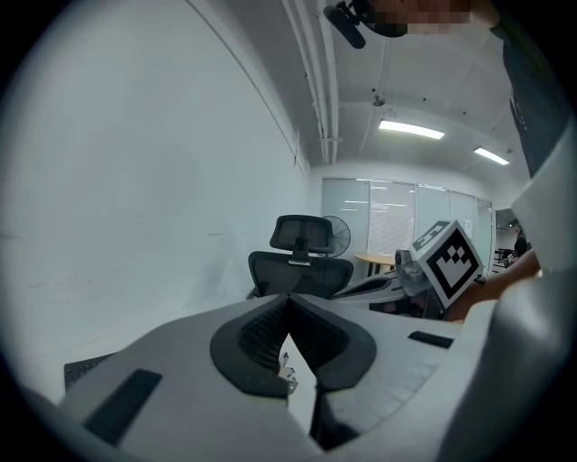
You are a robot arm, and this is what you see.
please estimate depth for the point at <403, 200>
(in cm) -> about 242.2 cm
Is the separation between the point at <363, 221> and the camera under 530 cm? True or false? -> true
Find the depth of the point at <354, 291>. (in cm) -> about 19.2 cm
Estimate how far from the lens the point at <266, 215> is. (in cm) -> about 116.1 cm
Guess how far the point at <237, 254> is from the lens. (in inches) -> about 32.3 in
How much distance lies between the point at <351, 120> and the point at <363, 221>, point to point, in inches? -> about 86.9 in
